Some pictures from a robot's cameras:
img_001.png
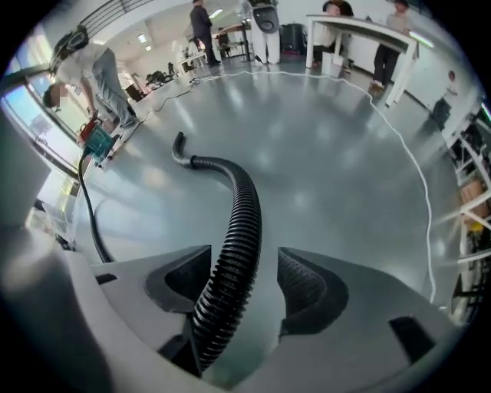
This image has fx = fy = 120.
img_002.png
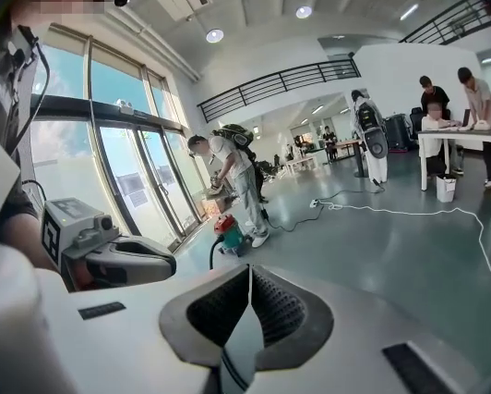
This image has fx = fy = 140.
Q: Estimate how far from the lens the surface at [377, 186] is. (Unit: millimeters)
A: 1705
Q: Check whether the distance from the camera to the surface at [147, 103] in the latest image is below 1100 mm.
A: no
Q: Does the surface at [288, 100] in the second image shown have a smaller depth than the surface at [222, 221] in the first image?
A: no
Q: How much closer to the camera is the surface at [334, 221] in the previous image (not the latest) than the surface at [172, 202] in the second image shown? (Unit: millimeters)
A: 2468
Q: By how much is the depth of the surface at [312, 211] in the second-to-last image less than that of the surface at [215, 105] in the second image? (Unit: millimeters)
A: 4285
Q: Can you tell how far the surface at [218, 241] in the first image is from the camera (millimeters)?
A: 302
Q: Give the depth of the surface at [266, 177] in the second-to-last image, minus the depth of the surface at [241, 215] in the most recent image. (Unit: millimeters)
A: -2515
